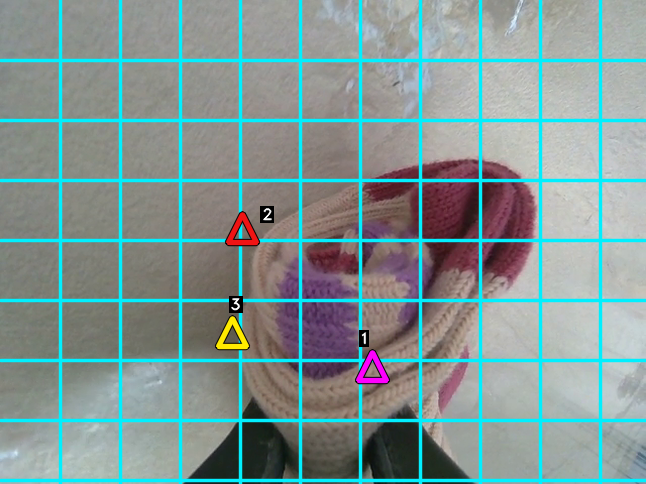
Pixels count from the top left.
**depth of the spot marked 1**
2.4 inches

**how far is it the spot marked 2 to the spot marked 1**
1.9 inches

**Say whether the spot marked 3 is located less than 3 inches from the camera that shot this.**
Nope

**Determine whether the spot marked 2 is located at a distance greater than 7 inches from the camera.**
Nope

